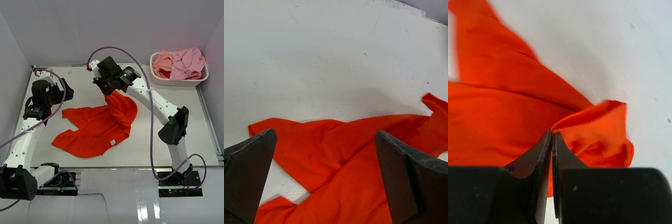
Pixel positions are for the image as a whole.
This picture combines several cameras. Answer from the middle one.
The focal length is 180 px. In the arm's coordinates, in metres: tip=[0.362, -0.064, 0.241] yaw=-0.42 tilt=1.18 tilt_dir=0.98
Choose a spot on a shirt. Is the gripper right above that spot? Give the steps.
Shirt: at (348, 149)
Where the gripper would land: (287, 150)
Error right in the picture ~ 0.126 m
Error up in the picture ~ 0.005 m
Picture right, in the arm's axes = (cos(yaw), sin(yaw)) = (cos(-0.42), sin(-0.42)) = (0.913, -0.408)
Picture up, in the arm's axes = (-sin(yaw), cos(yaw)) = (0.408, 0.913)
Move = error right * picture right + error up * picture up = 0.126 * (0.913, -0.408) + 0.005 * (0.408, 0.913) = (0.117, -0.047) m
New position = tip + move = (0.362, -0.064) + (0.117, -0.047) = (0.479, -0.111) m
Distance to move = sqrt(0.117**2 + (-0.047)**2) = 0.126 m
Lined up (within 0.02 m)? 0.126 >= 0.02, so no
